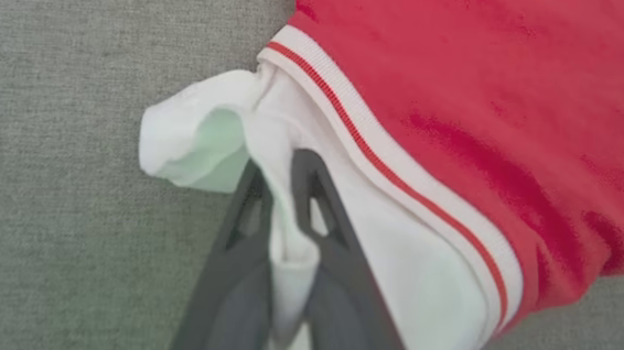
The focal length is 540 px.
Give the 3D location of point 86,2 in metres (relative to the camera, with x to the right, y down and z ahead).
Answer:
(-0.081, -0.061, 0.183)

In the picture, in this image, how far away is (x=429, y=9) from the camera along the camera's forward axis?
205 mm

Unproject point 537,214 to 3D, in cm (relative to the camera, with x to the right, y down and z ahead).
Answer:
(6.8, 1.1, 17.1)

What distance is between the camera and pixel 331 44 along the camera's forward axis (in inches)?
7.11

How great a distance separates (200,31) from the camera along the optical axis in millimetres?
190

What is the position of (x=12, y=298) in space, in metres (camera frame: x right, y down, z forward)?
(-0.084, 0.035, 0.156)

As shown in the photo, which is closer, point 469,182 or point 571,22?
point 469,182

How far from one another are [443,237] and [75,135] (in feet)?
0.38

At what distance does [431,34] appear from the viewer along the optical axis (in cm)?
19.8

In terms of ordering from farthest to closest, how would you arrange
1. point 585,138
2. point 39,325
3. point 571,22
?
point 571,22, point 585,138, point 39,325

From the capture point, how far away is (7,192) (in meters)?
0.16

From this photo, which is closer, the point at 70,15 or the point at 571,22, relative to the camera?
the point at 70,15

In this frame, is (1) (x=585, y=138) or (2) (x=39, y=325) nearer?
(2) (x=39, y=325)

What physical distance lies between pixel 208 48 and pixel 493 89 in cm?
10.2

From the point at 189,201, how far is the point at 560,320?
12.9 cm

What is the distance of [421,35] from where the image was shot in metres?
0.20

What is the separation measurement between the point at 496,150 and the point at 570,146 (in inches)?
1.31

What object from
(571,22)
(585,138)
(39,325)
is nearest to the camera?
(39,325)

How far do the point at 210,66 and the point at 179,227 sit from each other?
2.20 inches

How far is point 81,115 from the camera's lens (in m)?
0.17

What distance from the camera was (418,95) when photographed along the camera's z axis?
6.94 inches

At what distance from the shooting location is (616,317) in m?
0.20

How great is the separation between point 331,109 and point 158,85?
0.206ft
